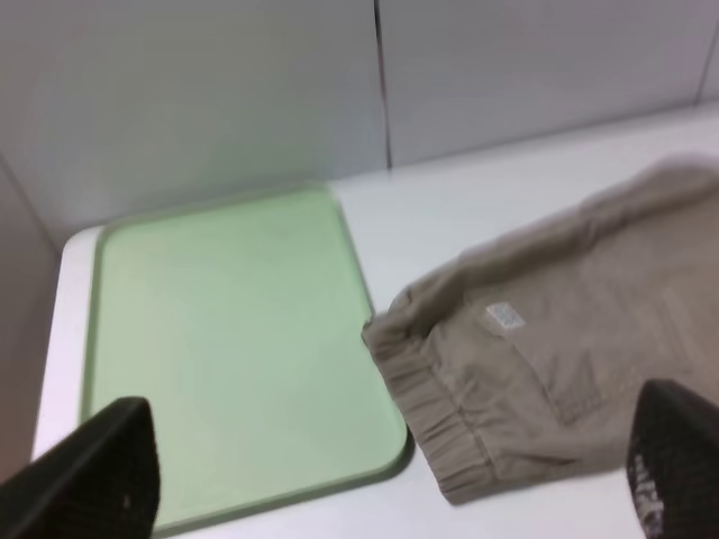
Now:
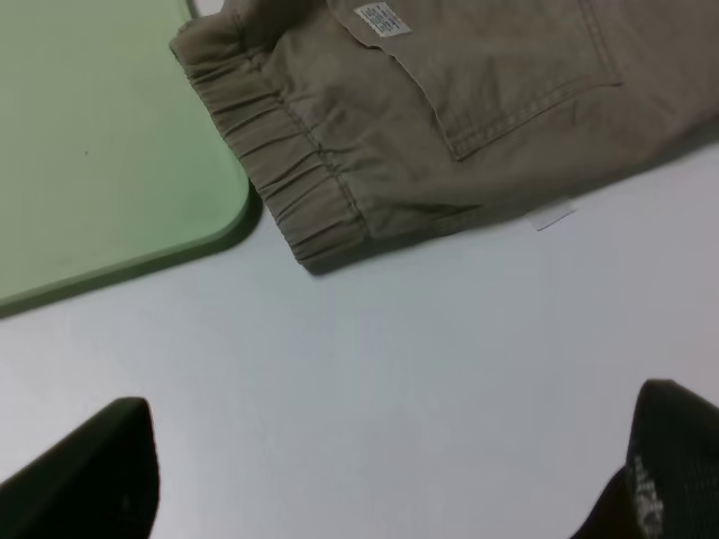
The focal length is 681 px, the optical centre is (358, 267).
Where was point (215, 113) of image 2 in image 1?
[389, 380]
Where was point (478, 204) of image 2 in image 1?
[580, 459]
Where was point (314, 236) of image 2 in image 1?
[455, 474]
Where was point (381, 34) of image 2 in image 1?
[505, 326]
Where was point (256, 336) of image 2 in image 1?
out of view
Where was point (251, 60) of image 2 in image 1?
[413, 343]
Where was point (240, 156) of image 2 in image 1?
[404, 411]
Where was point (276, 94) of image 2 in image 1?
[430, 368]
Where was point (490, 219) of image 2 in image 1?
[591, 471]
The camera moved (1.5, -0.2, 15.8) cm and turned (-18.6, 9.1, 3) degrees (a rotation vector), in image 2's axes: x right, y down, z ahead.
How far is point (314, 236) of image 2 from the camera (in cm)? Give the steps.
Same point in image 1: (455, 474)
Lens distortion: small
Corrected for the turn = (455, 474) rotated by (18.6, -9.1, -3) degrees = (348, 243)
Shift in x = 348 - 314 = 34 px
Pixels from centre = 348 - 358 = -10 px
Depth = (focal length * move right - pixels from centre * move ahead) / shift = (681 * 1.5 - (-10) * 15.8) / 34 = (1021.5 - (-158)) / 34 = 1179.5 / 34 = 34.7 cm
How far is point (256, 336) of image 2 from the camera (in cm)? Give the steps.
Same point in image 1: out of view, so can't triangulate
Estimated depth ≈ 35.7 cm
